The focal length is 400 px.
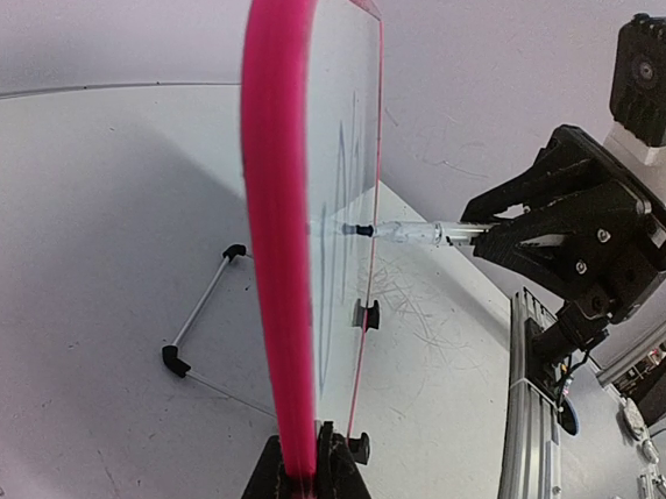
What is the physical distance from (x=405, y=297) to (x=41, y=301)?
42.0cm

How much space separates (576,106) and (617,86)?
0.606m

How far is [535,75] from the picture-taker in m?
0.628

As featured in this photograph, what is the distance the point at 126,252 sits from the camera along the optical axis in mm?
304

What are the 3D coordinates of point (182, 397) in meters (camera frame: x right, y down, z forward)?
(-0.103, 0.103, 0.248)

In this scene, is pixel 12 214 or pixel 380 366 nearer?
pixel 12 214

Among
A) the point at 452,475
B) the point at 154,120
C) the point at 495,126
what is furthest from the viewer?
the point at 495,126

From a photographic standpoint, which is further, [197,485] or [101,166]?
[101,166]

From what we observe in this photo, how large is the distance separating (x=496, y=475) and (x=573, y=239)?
1.064 ft

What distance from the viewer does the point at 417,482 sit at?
30.4cm

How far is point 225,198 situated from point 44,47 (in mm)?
315

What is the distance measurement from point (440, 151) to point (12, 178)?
27.89 inches

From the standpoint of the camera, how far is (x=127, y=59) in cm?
48.8

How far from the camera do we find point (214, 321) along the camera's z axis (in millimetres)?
313

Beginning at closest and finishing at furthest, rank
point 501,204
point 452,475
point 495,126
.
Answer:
point 501,204 < point 452,475 < point 495,126

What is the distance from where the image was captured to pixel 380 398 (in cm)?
35.7

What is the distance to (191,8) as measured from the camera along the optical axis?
1.702 feet

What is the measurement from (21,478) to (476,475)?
0.392m

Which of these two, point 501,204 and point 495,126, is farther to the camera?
point 495,126

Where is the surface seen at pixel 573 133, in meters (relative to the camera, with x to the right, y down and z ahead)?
(0.130, -0.062, 0.181)

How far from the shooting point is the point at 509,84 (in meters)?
0.656

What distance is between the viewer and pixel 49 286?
0.237 meters

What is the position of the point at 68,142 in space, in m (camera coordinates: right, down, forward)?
(-0.282, -0.115, 0.347)
